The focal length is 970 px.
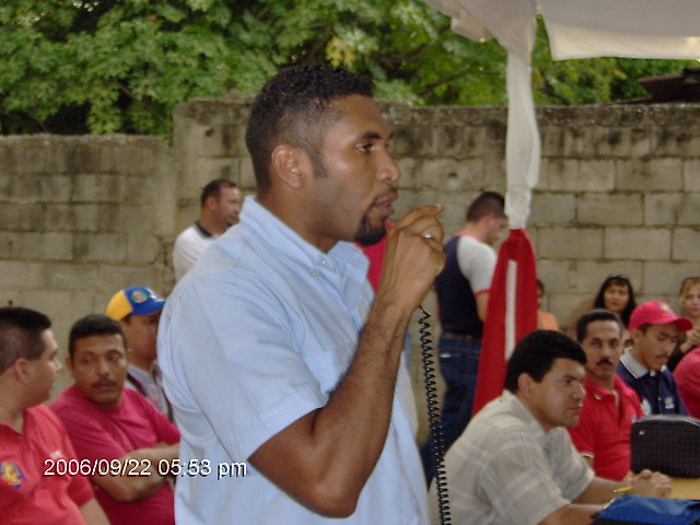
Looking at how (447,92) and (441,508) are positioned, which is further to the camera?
(447,92)

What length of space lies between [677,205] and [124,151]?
12.8 feet

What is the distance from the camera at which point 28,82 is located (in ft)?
32.7

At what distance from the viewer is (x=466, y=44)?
1044 centimetres

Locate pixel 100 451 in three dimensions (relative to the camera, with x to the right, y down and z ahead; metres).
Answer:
(-0.96, 0.72, 3.73)

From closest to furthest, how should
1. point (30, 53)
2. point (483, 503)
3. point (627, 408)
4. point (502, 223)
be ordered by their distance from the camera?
point (483, 503) → point (627, 408) → point (502, 223) → point (30, 53)

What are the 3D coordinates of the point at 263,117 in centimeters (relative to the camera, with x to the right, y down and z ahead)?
(-17, -28, 190)

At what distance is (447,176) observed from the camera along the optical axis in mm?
6738

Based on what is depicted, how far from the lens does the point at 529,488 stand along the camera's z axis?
3.18 metres

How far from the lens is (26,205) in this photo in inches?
280

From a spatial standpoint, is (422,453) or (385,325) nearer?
(385,325)

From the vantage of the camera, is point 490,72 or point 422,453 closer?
point 422,453

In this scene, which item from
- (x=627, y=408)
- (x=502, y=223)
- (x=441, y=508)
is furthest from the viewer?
(x=502, y=223)

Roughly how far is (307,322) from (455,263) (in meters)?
3.82

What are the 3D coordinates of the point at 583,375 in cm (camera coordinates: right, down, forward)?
(89, 43, 371)

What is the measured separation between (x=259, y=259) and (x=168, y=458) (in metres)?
2.32

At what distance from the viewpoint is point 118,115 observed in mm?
10008

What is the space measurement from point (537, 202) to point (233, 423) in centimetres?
539

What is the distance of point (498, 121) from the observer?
22.1ft

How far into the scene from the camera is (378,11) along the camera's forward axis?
10.1m

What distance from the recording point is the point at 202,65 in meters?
9.87

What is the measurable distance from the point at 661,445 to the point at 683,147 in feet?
13.2

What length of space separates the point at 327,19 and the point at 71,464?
23.9 feet
